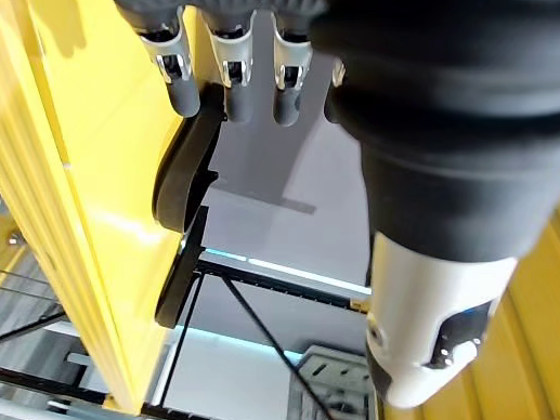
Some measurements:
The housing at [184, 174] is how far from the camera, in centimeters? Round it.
It's roughly 41 cm from the lens.
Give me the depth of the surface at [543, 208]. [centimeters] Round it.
6 cm, roughly.
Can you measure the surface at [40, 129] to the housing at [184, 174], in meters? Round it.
About 0.22 m.
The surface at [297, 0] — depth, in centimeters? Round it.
Depth: 7 cm.
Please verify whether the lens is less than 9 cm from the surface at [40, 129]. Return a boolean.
false
